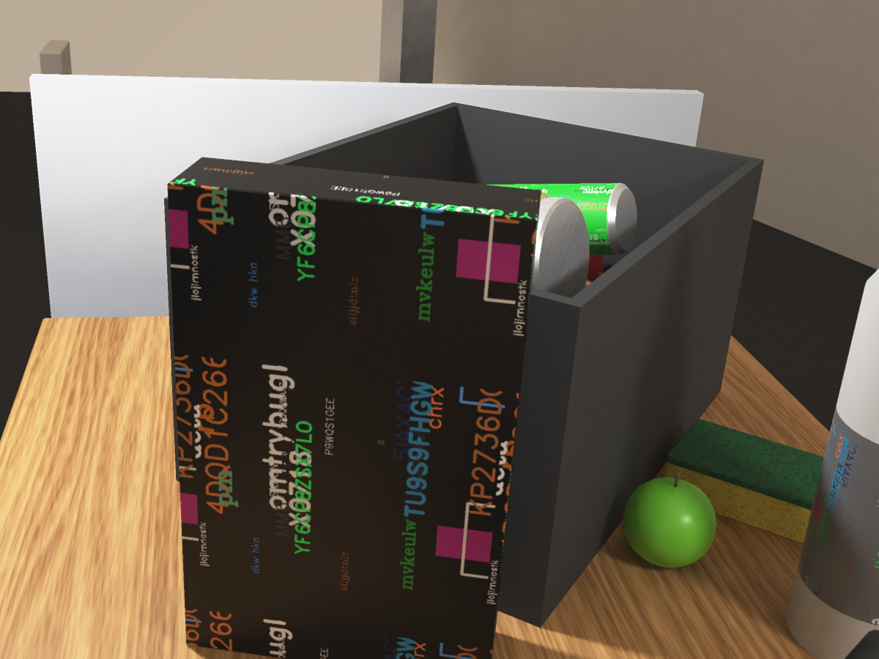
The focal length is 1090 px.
> Say how far the box at pixel [346, 406] is from the sponge at pixel [748, 477]. I need it in millimeters. Answer in a sentence.
The distance of the box at pixel [346, 406] from the sponge at pixel [748, 477] is about 365 millimeters.
> I want to know how far pixel [715, 416] is from pixel [755, 294]. I need it in millimeters. Tell me briefly.
Straight-line distance, pixel [715, 416] to pixel [755, 294]: 2291 millimeters.
> Depth reading at the box at pixel [346, 406] in millimeters? Answer in a sentence.
The depth of the box at pixel [346, 406] is 572 millimeters.
> What is the distance between pixel [795, 127] and pixel [92, 377], measured point to point in millimeters? Answer in a sentence.
The distance separating pixel [795, 127] and pixel [92, 377] is roughly 3103 millimeters.
